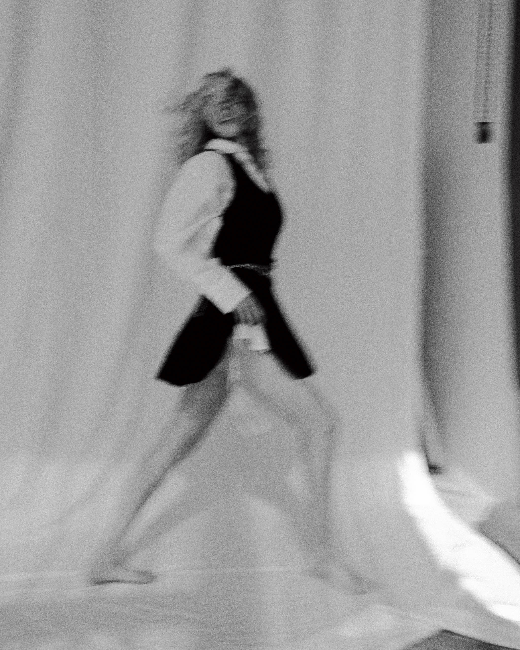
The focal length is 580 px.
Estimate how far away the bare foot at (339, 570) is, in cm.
187.0
